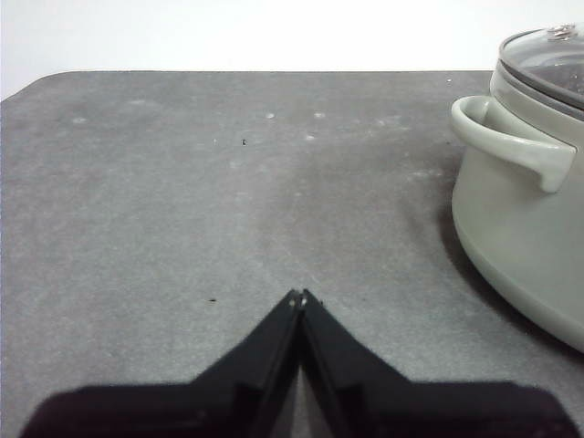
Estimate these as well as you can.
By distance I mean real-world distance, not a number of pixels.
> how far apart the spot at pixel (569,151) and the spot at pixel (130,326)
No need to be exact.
Approximately 26 centimetres.
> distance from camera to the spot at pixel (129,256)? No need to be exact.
Approximately 31 centimetres.
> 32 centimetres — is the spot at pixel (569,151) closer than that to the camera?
Yes.
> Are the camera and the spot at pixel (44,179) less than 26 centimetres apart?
No.
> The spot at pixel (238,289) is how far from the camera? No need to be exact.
Approximately 28 centimetres.
